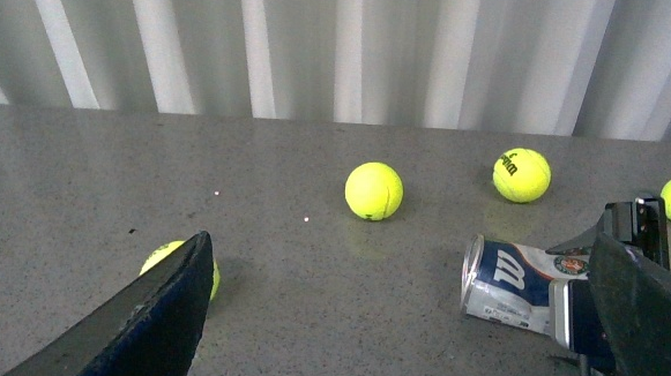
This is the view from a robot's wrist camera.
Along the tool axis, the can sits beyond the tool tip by 20.6 centimeters.
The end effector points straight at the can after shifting 12.1 centimeters right and 21.2 centimeters down.
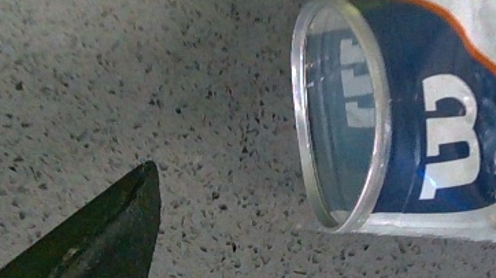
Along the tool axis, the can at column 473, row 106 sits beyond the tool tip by 6.5 centimeters.
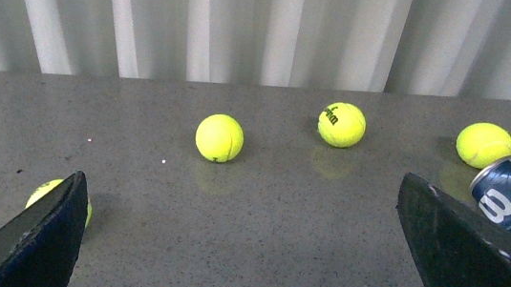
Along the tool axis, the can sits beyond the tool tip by 23.8 centimeters.
